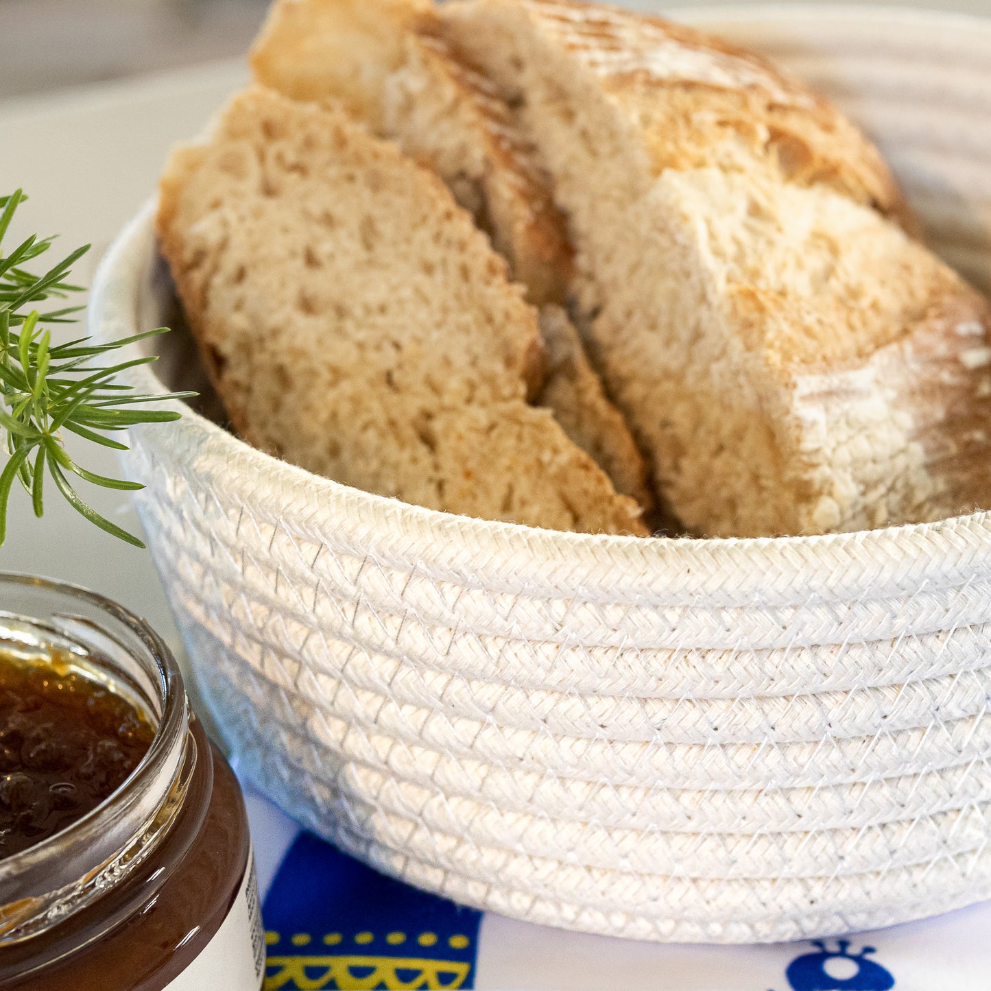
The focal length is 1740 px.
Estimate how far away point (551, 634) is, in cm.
29.2
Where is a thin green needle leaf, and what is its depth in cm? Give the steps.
Pixel: (87, 509)
Endpoints: (49, 472), (142, 547)
Size in pixels = sqrt((142 - 49)^2 + (547 - 472)^2) = 119 px
Real size: about 2.0 cm
Distance from the camera = focal length * real size / size in pixels = 1740 * 2.0 / 119 = 29.2 cm
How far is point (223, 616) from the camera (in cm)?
33.2
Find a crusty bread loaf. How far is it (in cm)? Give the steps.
Pixel: (367, 319)
Endpoints: (197, 145), (578, 529)
Size in pixels = sqrt((578 - 197)^2 + (529 - 145)^2) = 541 px
Real size: about 12.1 cm
Distance from the camera = focal length * real size / size in pixels = 1740 * 12.1 / 541 = 38.9 cm
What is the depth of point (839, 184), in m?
0.412
